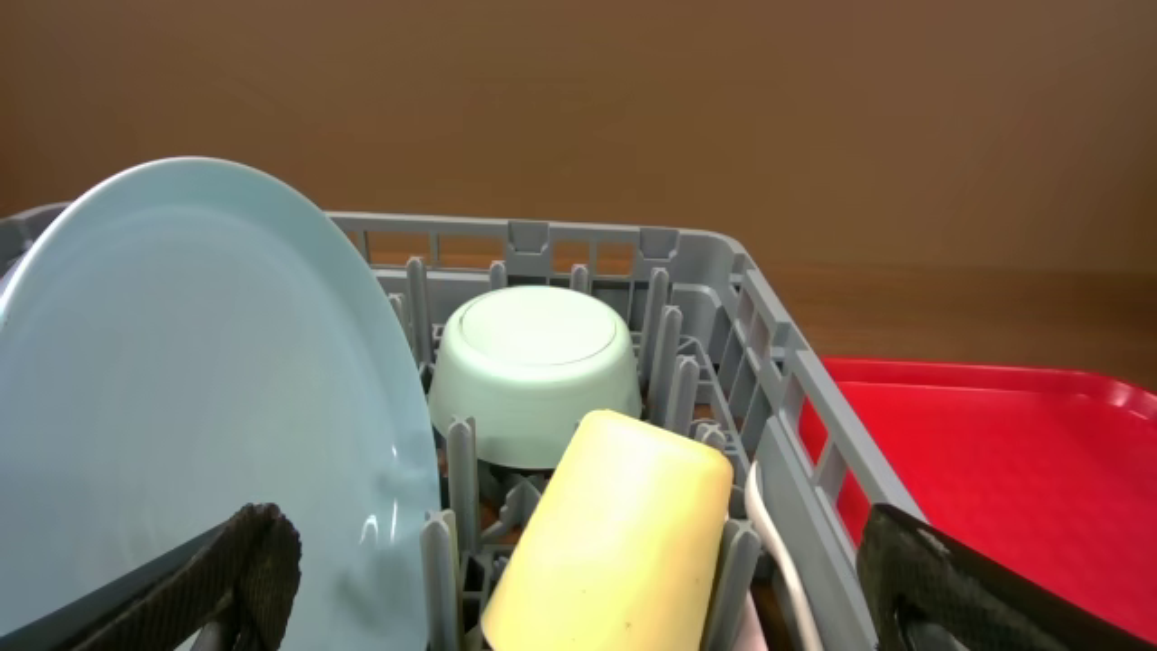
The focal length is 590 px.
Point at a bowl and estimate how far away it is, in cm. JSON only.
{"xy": [536, 353], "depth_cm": 28.7}
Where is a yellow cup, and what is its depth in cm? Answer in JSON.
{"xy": [604, 586], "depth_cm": 17.0}
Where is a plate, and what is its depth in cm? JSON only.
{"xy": [210, 387], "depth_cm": 16.4}
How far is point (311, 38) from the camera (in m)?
0.51
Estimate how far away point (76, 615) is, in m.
0.06
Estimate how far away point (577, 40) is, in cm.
52.0
